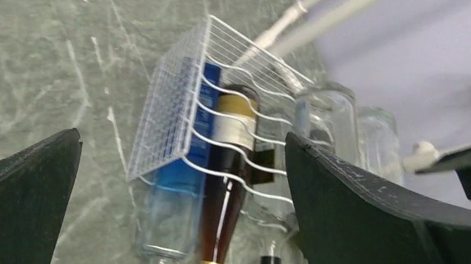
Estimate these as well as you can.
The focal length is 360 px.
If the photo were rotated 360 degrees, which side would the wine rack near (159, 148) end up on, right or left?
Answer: left
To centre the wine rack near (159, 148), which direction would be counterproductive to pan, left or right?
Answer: right
